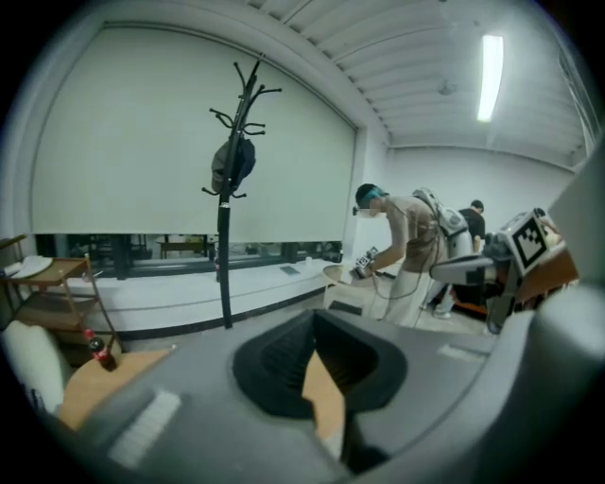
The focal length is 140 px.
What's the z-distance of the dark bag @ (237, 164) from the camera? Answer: 58.4 cm
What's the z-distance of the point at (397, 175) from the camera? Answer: 243.5 cm
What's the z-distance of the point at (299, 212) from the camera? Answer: 154.4 cm
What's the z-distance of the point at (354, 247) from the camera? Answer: 211.8 cm
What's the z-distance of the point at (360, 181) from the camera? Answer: 200.8 cm
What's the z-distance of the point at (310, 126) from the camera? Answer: 139.6 cm
